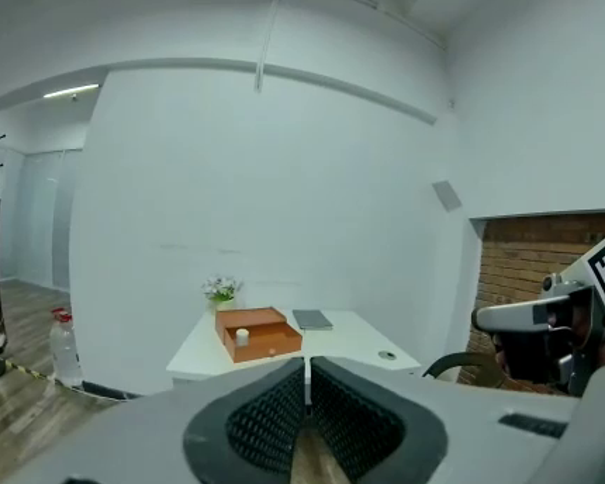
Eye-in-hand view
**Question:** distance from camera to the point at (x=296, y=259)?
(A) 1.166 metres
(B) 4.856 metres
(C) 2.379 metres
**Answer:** (A) 1.166 metres

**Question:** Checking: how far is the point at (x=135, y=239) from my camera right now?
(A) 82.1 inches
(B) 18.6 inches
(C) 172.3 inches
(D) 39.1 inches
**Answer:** (D) 39.1 inches

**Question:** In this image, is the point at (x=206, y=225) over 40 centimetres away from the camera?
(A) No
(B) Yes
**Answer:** (B) Yes

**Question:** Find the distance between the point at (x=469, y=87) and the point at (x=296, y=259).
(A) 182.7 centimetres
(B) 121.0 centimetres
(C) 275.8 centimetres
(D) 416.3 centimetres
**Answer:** (A) 182.7 centimetres

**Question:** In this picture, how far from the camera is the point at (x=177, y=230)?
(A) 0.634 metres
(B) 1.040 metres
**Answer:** (B) 1.040 metres

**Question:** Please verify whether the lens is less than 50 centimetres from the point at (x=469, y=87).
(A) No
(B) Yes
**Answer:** (A) No

